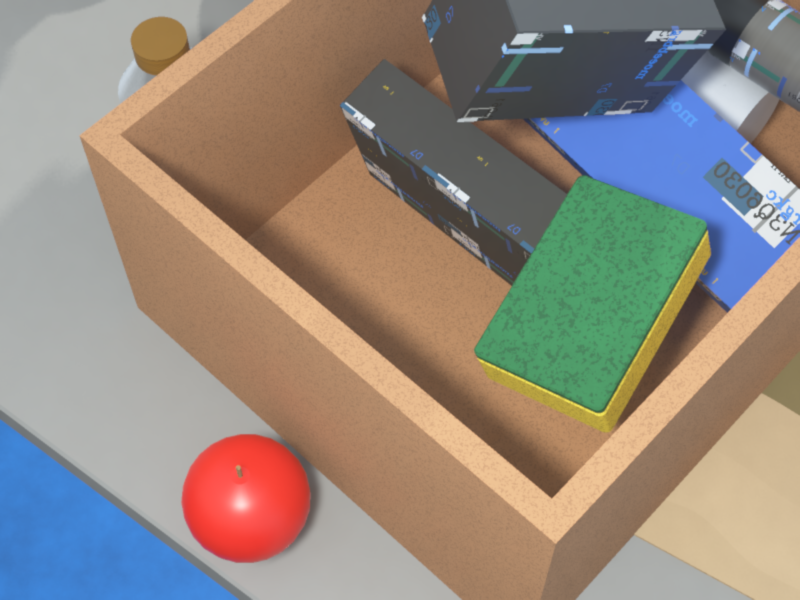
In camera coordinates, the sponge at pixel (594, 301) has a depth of 26.5 inches.
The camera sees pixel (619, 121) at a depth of 30.1 inches.
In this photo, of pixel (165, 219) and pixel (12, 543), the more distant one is pixel (12, 543).
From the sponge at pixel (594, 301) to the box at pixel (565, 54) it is 4.7 inches.
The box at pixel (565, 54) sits 26.0 inches from the camera.
